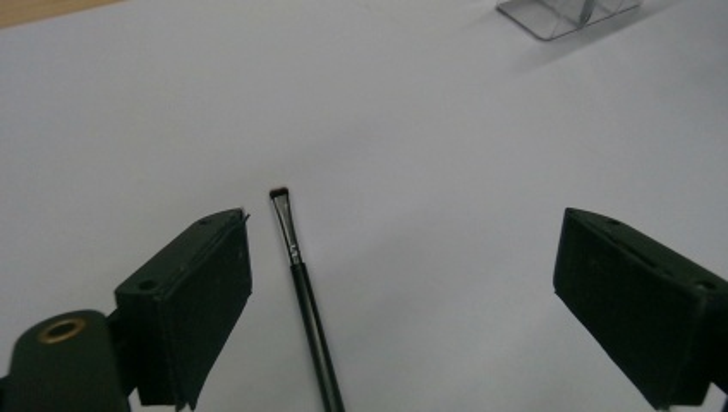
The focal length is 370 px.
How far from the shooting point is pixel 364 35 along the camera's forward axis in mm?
283

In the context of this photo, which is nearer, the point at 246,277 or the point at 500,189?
the point at 246,277

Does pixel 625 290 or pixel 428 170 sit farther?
pixel 428 170

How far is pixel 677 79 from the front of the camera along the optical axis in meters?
0.270

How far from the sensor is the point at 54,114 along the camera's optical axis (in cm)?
22.6

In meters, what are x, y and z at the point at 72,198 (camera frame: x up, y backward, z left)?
(0.004, -0.194, 0.153)

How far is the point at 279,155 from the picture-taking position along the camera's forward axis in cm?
21.5

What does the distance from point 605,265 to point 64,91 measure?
0.303 metres

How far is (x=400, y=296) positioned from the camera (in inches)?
6.78

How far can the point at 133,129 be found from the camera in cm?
22.2

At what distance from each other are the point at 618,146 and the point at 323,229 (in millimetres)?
190

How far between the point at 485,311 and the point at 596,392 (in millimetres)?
53

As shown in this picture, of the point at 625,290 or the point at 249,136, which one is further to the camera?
the point at 249,136

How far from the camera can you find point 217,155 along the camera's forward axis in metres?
0.214

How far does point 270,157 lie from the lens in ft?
0.704

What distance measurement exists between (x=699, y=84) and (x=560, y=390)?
0.257 metres

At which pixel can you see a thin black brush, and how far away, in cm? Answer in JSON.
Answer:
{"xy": [304, 285], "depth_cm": 17.1}

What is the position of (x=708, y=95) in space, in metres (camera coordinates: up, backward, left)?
(0.078, -0.261, -0.243)
